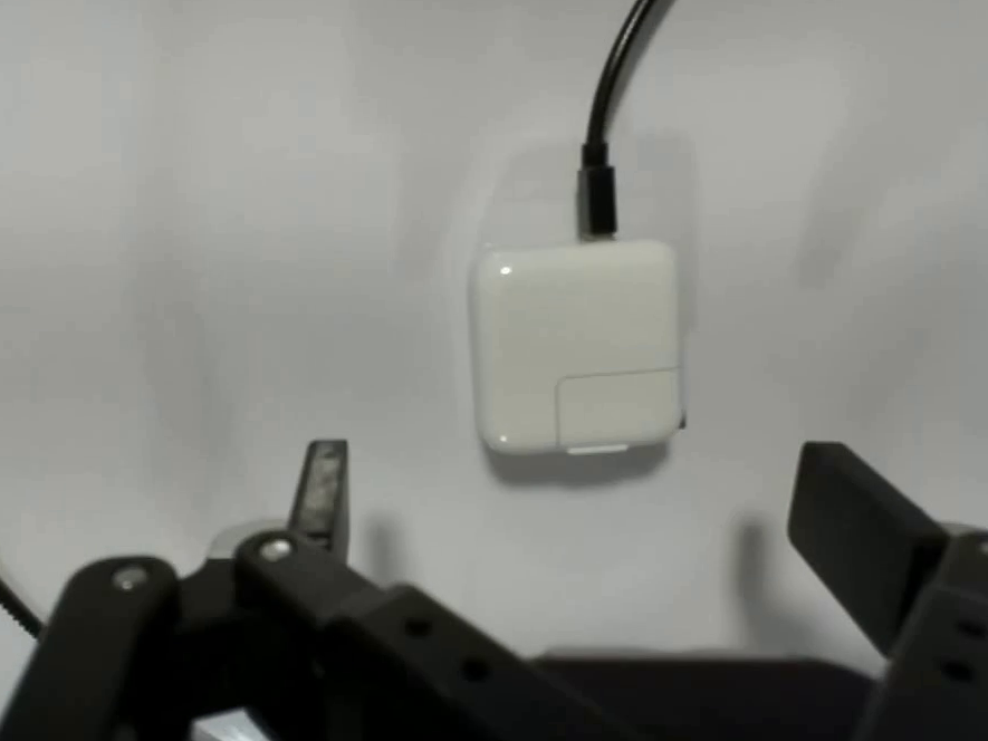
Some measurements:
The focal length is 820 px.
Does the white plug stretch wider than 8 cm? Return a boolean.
false
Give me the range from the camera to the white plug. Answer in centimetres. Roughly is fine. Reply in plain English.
Roughly 18 cm.
